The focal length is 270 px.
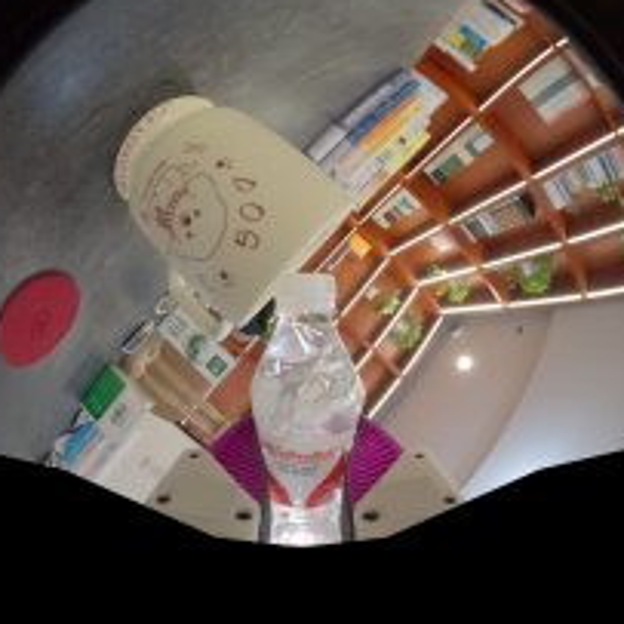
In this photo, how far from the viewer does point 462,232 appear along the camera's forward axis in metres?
1.642

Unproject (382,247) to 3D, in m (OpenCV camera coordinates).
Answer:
(0.667, -0.601, 2.418)

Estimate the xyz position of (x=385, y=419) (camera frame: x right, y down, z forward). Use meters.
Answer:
(0.723, 1.048, 2.407)

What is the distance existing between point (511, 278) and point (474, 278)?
2.496 feet

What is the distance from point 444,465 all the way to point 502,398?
0.623 metres

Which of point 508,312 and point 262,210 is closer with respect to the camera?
point 262,210

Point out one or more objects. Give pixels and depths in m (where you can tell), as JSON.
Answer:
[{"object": "red round coaster", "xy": [41, 312]}, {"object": "cream paper cup", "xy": [216, 192], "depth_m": 0.086}, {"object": "clear plastic water bottle", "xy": [305, 407]}, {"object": "grey round table", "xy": [142, 69]}]

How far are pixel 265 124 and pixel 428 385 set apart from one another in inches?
98.43

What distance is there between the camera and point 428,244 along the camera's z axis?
221.7cm

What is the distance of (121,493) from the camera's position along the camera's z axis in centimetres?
49.3

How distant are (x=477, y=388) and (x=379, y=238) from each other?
1.621 m

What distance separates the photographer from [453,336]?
7.963ft

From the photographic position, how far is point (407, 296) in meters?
2.516

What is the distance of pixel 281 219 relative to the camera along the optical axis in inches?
3.46

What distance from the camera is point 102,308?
0.188 meters

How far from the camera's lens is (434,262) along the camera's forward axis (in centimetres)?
234.8

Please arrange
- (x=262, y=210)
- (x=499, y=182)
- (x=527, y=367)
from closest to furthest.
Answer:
1. (x=262, y=210)
2. (x=499, y=182)
3. (x=527, y=367)

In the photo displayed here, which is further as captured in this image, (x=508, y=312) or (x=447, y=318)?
(x=447, y=318)
